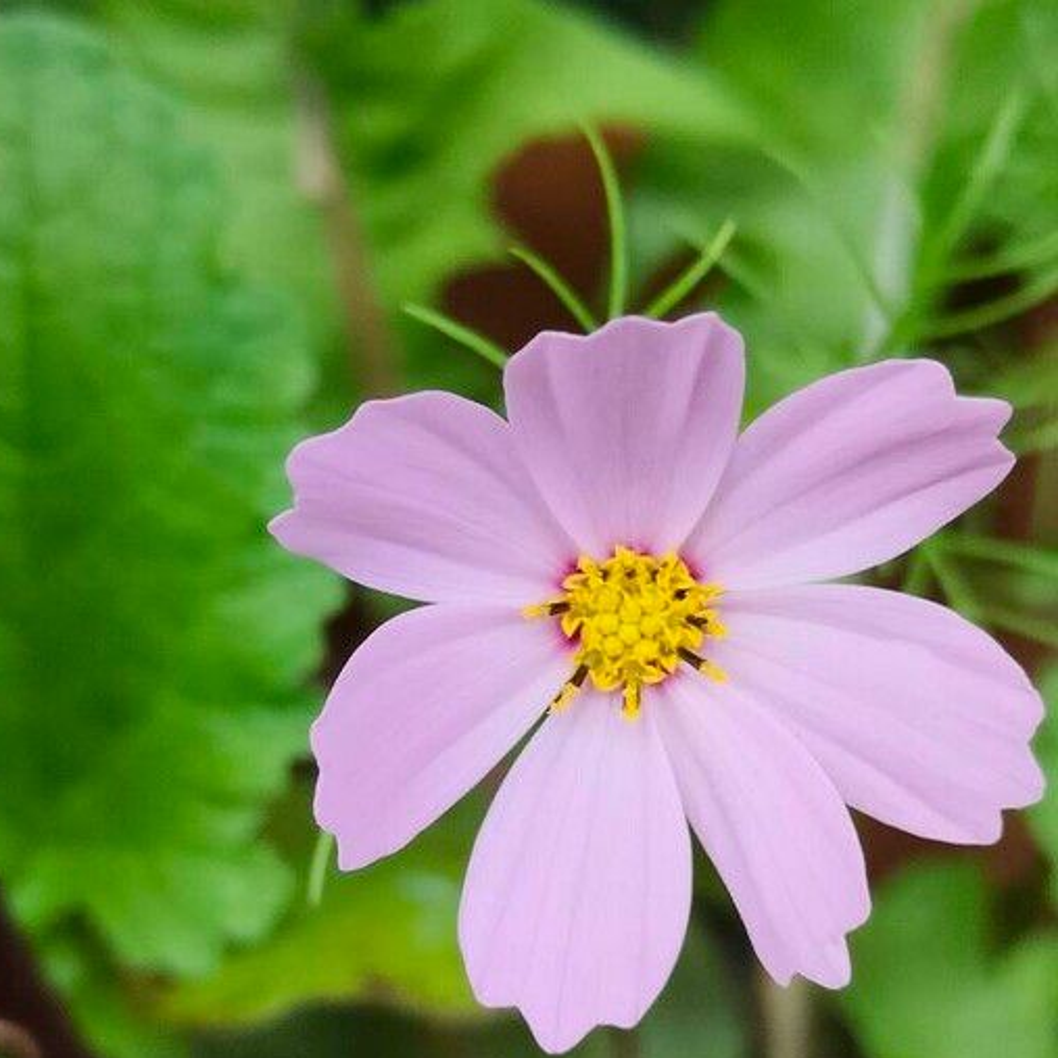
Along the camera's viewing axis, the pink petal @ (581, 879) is 0.224 m out.
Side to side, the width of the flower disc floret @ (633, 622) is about 0.017 m.
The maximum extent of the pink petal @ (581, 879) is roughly 0.031 m.
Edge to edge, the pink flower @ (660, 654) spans 0.058 m.
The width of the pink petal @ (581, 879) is 0.019 m.
